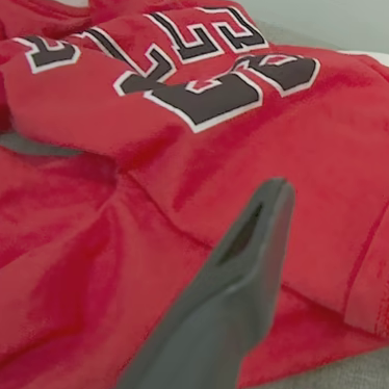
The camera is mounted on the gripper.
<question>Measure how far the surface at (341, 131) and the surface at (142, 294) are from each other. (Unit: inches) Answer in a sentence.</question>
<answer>They're about 4.3 in apart.</answer>
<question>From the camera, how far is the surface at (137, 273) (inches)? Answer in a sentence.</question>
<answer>The depth is 7.8 in.</answer>
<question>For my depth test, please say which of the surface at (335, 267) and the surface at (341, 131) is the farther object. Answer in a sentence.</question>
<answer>The surface at (341, 131) is the farther one.</answer>
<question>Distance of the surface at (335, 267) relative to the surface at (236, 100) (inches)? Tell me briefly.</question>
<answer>Around 3.3 in, point to point.</answer>
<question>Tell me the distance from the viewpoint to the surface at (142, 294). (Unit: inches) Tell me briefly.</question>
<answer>Somewhere near 7.7 in.</answer>
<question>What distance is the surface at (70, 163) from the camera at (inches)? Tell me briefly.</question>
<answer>9.0 in from the camera.</answer>
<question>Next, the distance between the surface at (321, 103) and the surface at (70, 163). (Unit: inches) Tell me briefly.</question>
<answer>Somewhere around 4.4 in.</answer>
